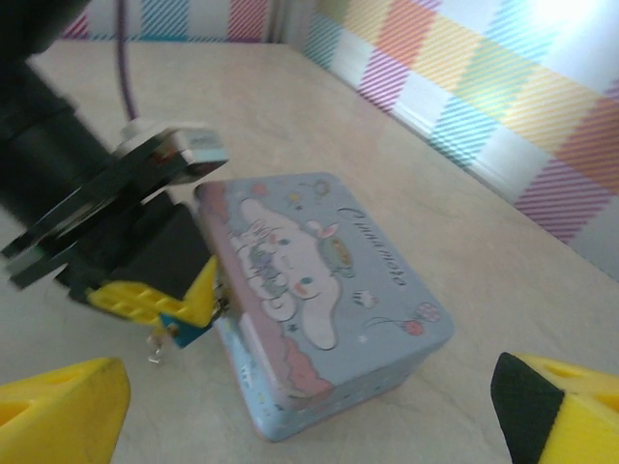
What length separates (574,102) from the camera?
1.565 feet

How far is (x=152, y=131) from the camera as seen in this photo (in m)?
0.23

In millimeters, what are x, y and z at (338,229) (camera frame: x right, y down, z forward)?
(25, -3, 286)

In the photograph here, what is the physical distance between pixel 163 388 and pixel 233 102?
0.42 meters

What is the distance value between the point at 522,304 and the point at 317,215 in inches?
10.10

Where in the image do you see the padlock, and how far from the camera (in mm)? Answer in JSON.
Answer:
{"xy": [189, 329], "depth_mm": 220}

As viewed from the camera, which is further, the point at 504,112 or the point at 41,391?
the point at 504,112

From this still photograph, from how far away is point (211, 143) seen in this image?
0.823 ft

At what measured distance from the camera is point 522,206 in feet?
1.81

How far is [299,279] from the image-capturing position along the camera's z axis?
0.24 m

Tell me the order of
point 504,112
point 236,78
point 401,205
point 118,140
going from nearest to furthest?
point 118,140
point 401,205
point 504,112
point 236,78

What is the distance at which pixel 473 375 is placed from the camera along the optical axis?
1.031ft

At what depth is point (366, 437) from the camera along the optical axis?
25.5 cm

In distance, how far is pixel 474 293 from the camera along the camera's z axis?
388 mm

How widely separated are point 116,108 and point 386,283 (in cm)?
40.0

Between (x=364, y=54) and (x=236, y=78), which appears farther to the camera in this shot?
(x=364, y=54)

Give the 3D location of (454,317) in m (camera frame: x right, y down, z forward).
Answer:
(0.140, 0.079, 0.356)

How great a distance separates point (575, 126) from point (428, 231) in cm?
24.5
